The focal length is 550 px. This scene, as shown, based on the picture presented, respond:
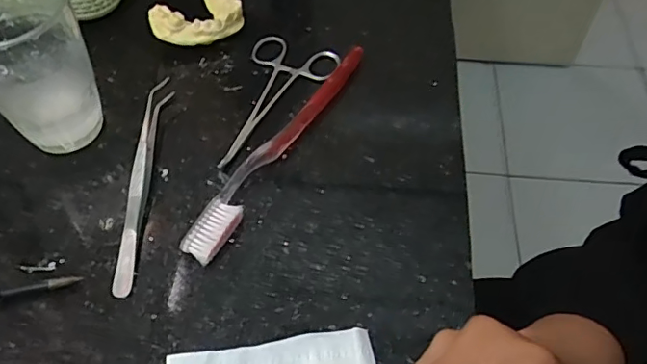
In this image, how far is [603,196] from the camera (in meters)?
1.247

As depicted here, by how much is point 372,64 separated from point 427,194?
116 mm

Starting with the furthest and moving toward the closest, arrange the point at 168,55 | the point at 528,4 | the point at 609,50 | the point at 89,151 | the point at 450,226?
1. the point at 609,50
2. the point at 528,4
3. the point at 168,55
4. the point at 89,151
5. the point at 450,226

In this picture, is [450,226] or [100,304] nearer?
[100,304]

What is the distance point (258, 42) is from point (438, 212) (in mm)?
186

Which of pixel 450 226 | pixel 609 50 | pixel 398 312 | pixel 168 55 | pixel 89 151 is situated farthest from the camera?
pixel 609 50

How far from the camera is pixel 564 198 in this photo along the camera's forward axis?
1262 mm

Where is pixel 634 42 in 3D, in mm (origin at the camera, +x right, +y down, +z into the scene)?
(788, -352, 1389)

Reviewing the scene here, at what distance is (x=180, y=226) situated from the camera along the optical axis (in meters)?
0.315

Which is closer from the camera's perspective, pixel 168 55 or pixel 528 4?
pixel 168 55

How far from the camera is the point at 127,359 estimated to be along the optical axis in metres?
0.270

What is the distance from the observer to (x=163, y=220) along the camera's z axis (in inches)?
12.46

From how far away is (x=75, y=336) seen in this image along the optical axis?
276 mm

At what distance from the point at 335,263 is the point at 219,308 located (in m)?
0.066

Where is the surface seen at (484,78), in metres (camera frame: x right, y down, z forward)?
(0.434, -0.278, 1.476)

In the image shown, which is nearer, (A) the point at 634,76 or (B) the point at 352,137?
(B) the point at 352,137

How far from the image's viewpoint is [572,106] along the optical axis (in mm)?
1510

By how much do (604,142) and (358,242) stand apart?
1495mm

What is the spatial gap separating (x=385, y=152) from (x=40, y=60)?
202 mm

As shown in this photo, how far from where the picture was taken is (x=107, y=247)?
0.308m

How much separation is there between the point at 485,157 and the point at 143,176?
56.38 inches

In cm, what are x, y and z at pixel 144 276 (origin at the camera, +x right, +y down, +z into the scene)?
(-9.7, 5.1, 29.7)

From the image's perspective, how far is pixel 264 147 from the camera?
0.340 metres
